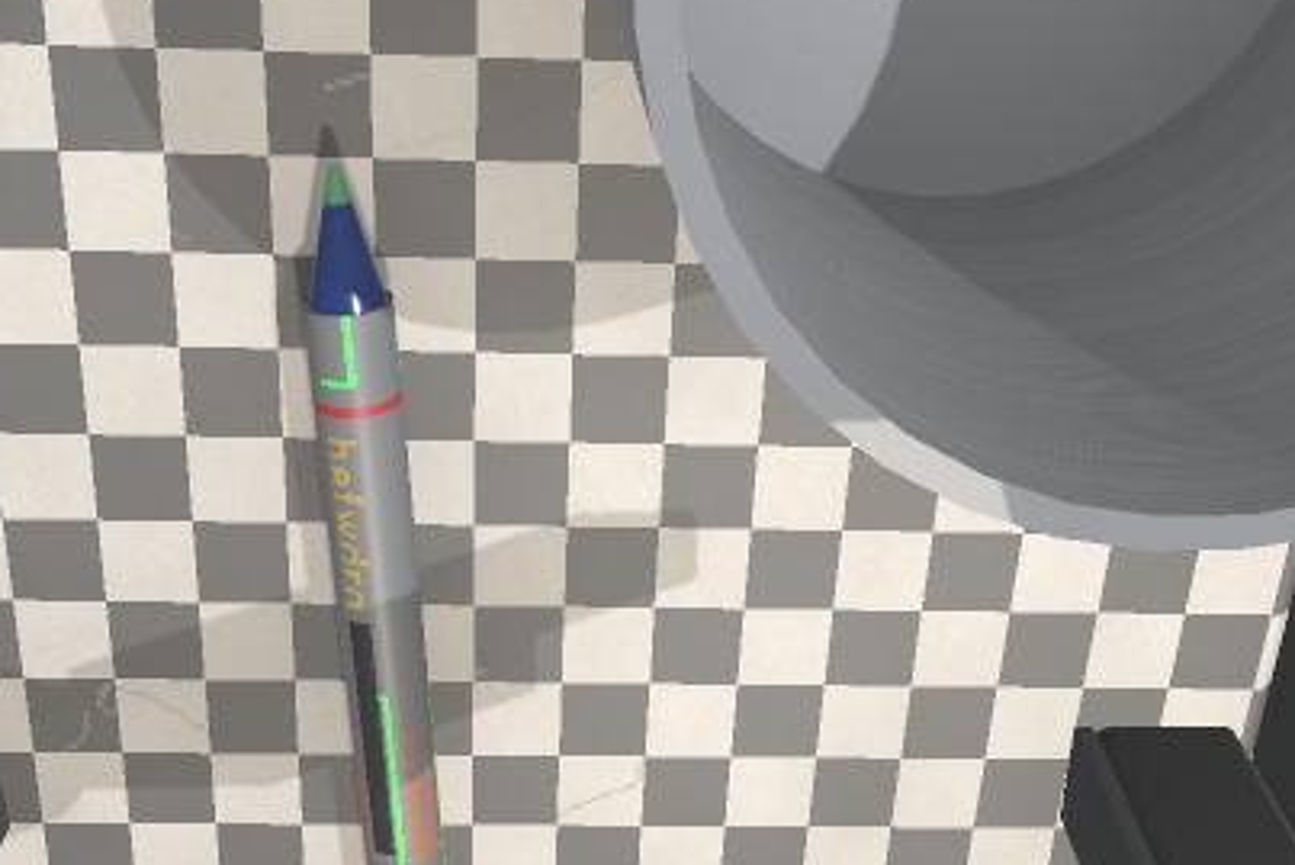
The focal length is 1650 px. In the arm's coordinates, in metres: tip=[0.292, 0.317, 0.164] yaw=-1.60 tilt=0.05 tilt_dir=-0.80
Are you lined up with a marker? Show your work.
Marker: pixel (377, 593)
Going straight down, the gripper lands at: (530, 454)
Gap right in the picture: about -0.021 m
Gap up in the picture: about -0.014 m
Picture right, in the arm's axes = (cos(yaw), sin(yaw)) = (cos(-1.60), sin(-1.60)) = (-0.029, -1.000)
Picture up, in the arm's axes = (-sin(yaw), cos(yaw)) = (1.000, -0.029)
Move = gap right * picture right + gap up * picture up = -0.021 * (-0.029, -1.000) + (-0.014) * (1.000, -0.029) = (-0.013, 0.021) m
Target = tip + move = (0.292, 0.317) + (-0.013, 0.021) = (0.279, 0.338) m
Length of the move = sqrt((-0.013)^2 + 0.021^2) = 0.025 m
Lined up (within 0.02 m)? 0.025 >= 0.02, so no
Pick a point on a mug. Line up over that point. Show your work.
Mug: pixel (1142, 85)
Going straight down, the gripper lands at: (530, 454)
Gap right in the picture: about 0.075 m
Gap up in the picture: about 0.050 m
Picture right, in the arm's axes = (cos(yaw), sin(yaw)) = (cos(-1.60), sin(-1.60)) = (-0.029, -1.000)
Picture up, in the arm's axes = (-sin(yaw), cos(yaw)) = (1.000, -0.029)
Move = gap right * picture right + gap up * picture up = 0.075 * (-0.029, -1.000) + 0.050 * (1.000, -0.029) = (0.048, -0.076) m
Target = tip + move = (0.292, 0.317) + (0.048, -0.076) = (0.340, 0.241) m
Length of the move = sqrt(0.048^2 + (-0.076)^2) = 0.090 m
Lined up to begin with (within 0.02 m)? 0.090 >= 0.02, so no
